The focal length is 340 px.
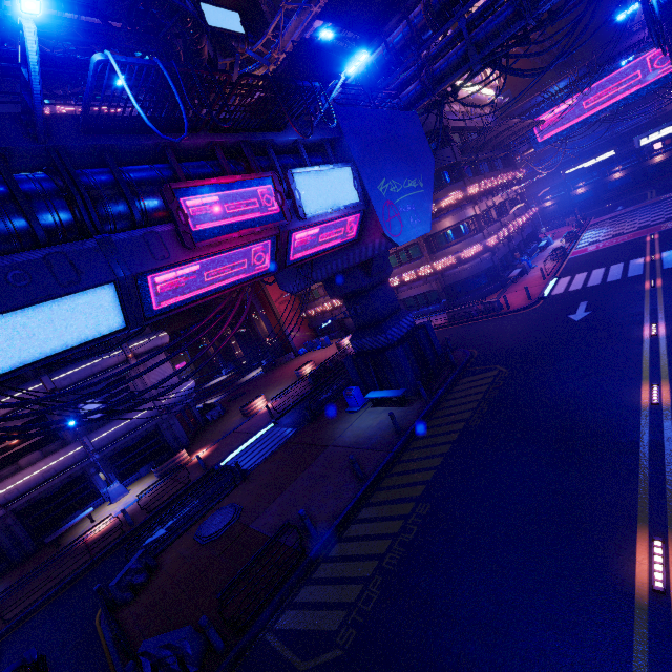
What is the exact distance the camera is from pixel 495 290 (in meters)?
30.0

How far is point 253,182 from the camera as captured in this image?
9945mm

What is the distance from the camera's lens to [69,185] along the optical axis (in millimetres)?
7156

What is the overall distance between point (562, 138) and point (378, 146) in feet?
126

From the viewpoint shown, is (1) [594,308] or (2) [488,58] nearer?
(2) [488,58]

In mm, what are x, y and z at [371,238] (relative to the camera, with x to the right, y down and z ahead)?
(1555, -4293, 14852)

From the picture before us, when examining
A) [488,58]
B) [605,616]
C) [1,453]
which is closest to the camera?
[605,616]

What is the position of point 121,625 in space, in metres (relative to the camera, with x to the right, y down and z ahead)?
(-7.09, 9.56, 11.10)

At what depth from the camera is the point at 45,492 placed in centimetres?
2123

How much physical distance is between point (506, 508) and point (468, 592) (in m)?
2.53

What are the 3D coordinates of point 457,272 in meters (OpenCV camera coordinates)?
(10.79, -5.65, 29.91)

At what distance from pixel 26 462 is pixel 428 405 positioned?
24411 millimetres

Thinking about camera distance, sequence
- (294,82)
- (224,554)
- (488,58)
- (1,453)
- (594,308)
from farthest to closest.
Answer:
(1,453) → (594,308) → (488,58) → (224,554) → (294,82)

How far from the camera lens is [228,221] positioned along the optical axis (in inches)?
368

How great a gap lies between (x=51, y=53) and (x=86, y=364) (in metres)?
18.1

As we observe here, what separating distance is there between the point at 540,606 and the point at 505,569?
3.19 feet

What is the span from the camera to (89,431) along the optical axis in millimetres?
23188

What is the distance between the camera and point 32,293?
654 centimetres

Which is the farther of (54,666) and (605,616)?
(54,666)

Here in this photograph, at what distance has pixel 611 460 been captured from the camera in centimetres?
910

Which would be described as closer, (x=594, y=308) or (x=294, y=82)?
(x=294, y=82)

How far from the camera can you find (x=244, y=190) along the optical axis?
9.71m

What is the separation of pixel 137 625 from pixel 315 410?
13.6 meters
